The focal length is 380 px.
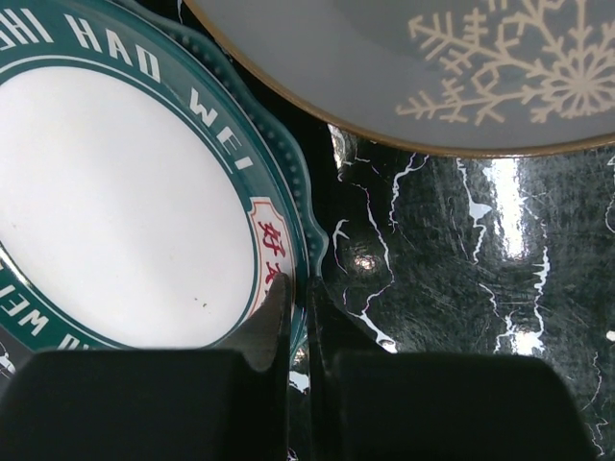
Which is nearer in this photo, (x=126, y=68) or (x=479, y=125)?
(x=479, y=125)

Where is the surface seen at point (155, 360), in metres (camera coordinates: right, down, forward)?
(-0.014, 0.011, 0.033)

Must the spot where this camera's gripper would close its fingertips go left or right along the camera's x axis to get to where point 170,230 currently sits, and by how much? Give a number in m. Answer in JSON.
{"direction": "left", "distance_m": 0.061}

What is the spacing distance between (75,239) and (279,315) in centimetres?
14.5

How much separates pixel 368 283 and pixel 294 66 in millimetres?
103

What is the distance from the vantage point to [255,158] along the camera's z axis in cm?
13.1

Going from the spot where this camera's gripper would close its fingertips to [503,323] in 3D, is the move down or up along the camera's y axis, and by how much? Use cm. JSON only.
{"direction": "down", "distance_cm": 2.1}

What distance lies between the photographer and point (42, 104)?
0.15m

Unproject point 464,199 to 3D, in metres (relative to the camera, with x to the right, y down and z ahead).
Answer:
(0.061, -0.014, 0.147)

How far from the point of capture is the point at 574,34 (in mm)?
97

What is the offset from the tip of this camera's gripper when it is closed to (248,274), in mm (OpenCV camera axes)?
(-25, -2, 16)

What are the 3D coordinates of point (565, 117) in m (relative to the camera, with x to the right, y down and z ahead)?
(0.070, -0.032, 0.102)

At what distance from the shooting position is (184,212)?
161mm

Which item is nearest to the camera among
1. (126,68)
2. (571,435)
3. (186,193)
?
(571,435)

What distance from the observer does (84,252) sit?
0.19 metres

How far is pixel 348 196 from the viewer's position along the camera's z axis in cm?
15.9

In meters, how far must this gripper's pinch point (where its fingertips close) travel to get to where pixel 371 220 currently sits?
0.04

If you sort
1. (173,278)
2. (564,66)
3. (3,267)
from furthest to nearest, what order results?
(3,267) > (173,278) > (564,66)

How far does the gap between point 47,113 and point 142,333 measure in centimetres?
11.8

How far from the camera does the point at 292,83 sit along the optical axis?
112 millimetres

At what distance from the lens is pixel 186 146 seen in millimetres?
143

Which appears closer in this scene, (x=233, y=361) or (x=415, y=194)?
(x=233, y=361)

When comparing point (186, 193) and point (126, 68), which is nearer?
point (126, 68)

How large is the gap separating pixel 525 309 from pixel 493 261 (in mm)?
28

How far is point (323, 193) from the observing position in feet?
0.53

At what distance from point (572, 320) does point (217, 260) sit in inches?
6.17

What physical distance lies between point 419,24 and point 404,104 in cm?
2.2
